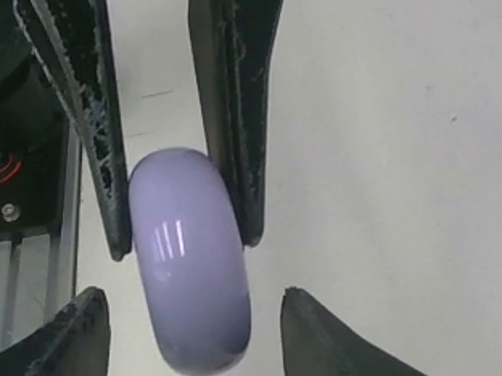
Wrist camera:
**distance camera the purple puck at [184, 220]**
Approximately 4.6 in.

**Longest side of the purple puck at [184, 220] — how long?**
About 1.8 in, I think.

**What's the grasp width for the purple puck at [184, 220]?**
That'd be about 0.8 in.

